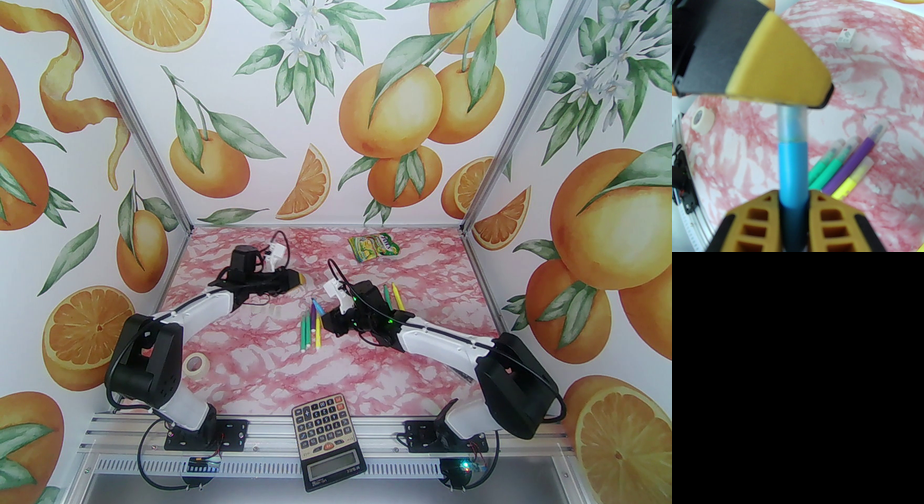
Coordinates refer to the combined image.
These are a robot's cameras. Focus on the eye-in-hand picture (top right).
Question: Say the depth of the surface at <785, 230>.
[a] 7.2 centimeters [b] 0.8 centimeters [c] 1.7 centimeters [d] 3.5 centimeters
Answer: a

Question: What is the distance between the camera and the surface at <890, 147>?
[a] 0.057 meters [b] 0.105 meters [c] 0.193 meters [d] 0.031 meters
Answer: c

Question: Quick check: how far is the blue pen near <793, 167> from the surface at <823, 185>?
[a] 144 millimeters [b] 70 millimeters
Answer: a

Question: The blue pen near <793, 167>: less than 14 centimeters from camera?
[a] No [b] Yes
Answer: b

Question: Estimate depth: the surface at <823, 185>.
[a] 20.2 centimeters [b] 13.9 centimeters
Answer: a

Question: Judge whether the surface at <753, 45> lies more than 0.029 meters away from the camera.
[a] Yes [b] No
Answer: a

